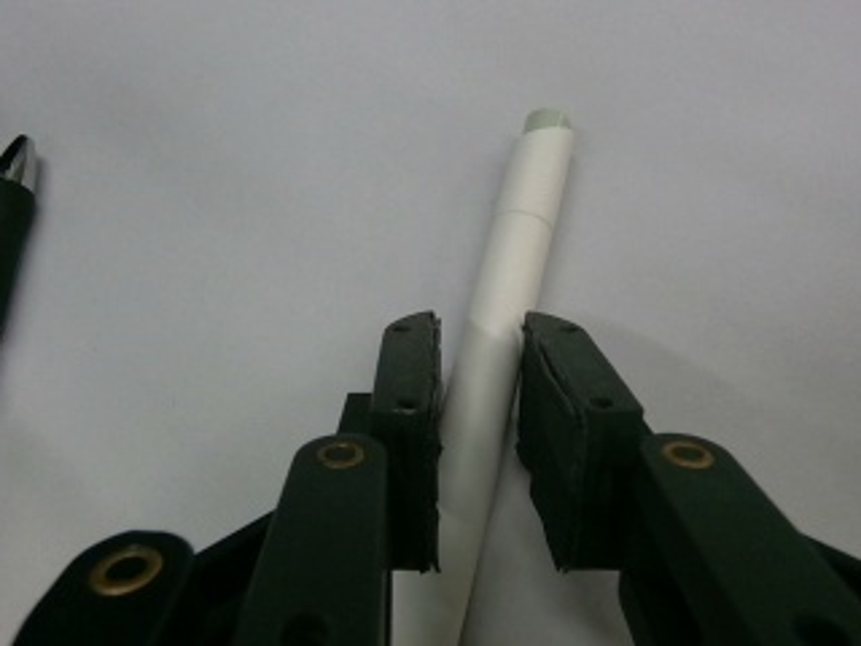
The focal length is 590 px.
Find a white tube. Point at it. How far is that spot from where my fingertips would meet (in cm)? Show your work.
Where the fingertips would meet: pixel (475, 367), depth ≈ 11.2 cm
White tube: pixel (431, 596), depth ≈ 8.3 cm
Forward = object depth − fingertip depth = 8.3 − 11.2 = -2.9 cm
Right of the fingertips ≈ -0.9 cm
Down from the fingertips ≈ 3.1 cm
Total distance = √(forward² + right² + down²) = √((-2.9)² + (-0.9)² + 3.1²) = 4.3 cm
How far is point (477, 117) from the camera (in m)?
0.14
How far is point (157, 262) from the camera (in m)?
0.13
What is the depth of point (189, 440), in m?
0.12
